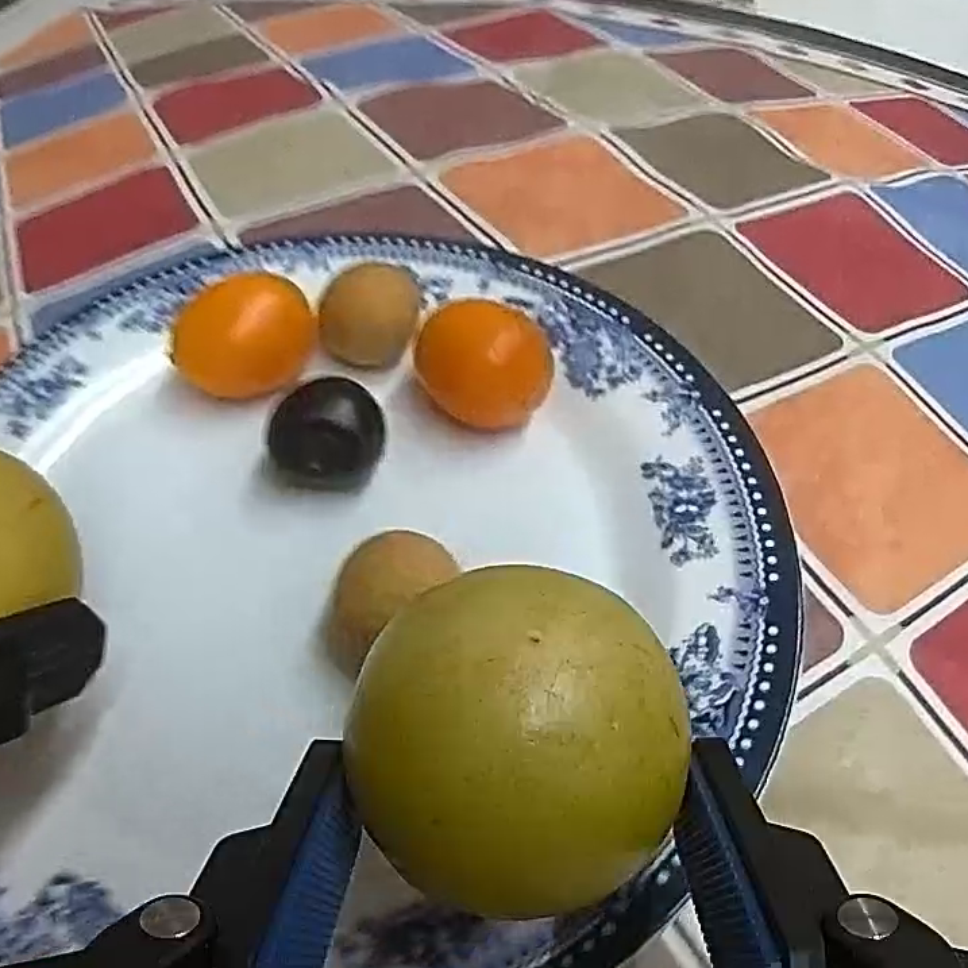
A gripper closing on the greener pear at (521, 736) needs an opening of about 2 inches.
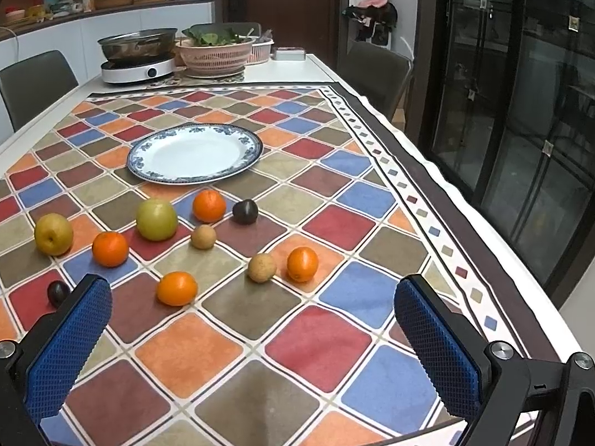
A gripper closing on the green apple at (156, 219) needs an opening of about 2 inches.
